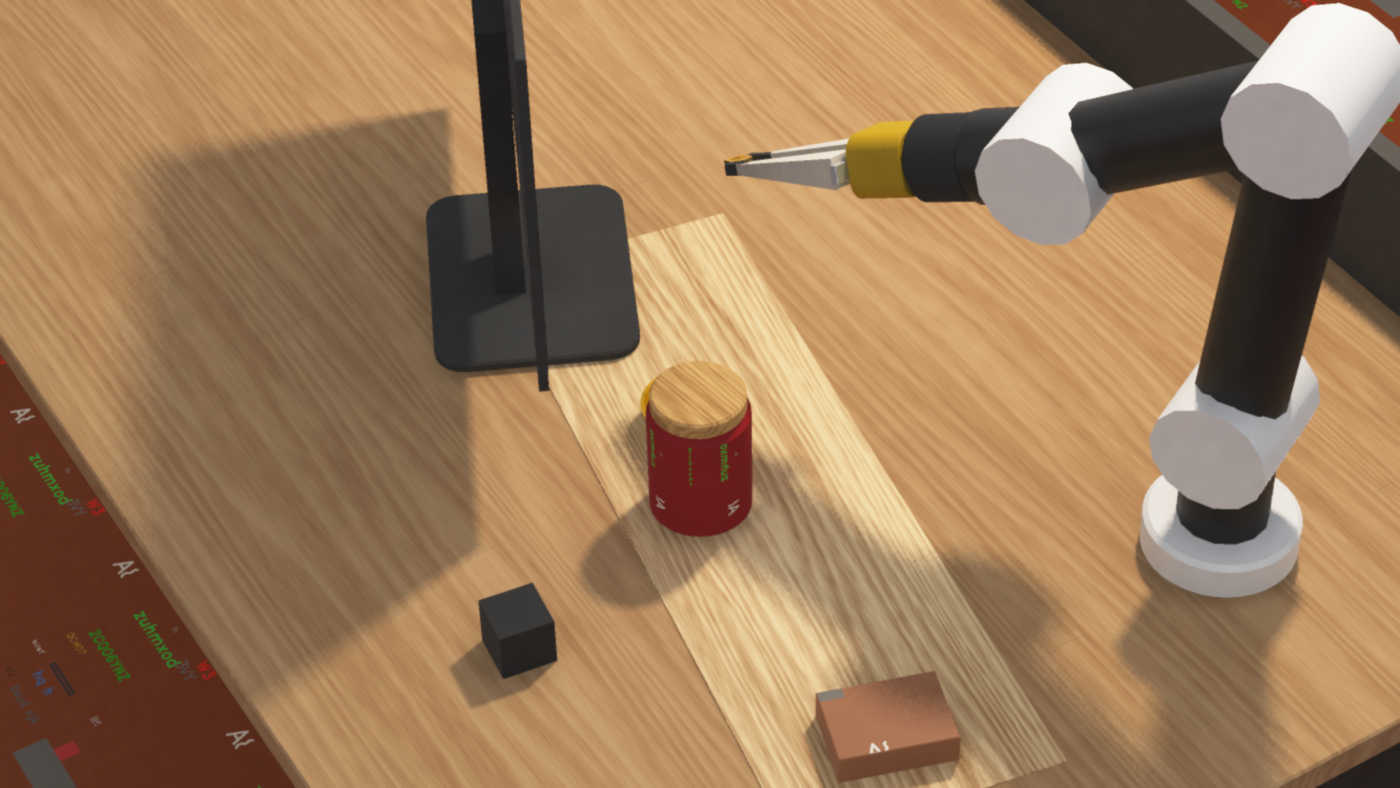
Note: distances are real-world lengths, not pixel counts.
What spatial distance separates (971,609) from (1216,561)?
0.612ft

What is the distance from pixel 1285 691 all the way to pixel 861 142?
0.510 m

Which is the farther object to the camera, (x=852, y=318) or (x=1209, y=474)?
(x=852, y=318)

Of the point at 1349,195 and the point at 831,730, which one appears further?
the point at 1349,195

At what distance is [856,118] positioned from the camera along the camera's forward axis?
2815 mm

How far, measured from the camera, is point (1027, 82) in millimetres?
2848

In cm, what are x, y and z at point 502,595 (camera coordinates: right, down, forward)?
(-14.6, 14.9, 233.8)

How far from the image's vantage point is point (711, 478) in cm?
238.7

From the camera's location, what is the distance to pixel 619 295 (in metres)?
2.629

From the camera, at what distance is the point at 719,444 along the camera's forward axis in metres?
2.366

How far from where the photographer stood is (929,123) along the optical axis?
2.319 m

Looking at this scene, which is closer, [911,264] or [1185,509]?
[1185,509]

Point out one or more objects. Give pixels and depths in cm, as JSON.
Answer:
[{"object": "jar", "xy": [699, 449], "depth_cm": 236.5}, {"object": "monitor", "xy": [494, 250], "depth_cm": 259.9}]

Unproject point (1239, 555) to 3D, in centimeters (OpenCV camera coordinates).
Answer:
(40.4, 12.1, 236.5)

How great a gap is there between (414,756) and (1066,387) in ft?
2.070

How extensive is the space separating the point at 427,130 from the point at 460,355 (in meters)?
0.314

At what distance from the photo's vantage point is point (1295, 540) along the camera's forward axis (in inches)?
93.68

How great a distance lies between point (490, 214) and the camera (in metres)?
2.572
